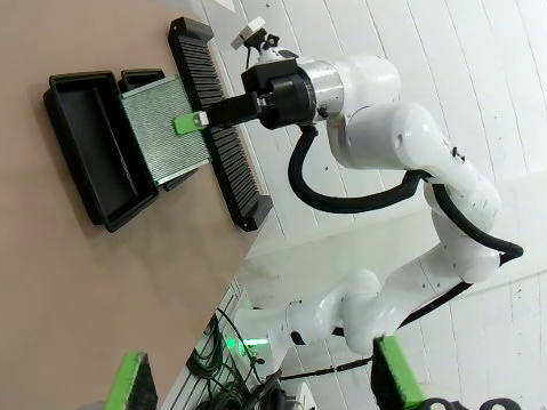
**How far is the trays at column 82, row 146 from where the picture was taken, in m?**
It's about 0.459 meters away.

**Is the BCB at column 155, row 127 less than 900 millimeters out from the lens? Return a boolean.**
True

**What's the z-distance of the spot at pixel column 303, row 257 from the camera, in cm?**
The spot at pixel column 303, row 257 sits about 214.5 centimeters away.

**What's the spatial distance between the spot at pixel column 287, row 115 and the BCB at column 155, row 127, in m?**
Approximately 0.170 meters.

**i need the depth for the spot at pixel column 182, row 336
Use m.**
That's 0.563 meters.

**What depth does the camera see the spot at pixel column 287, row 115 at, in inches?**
About 20.9 inches.

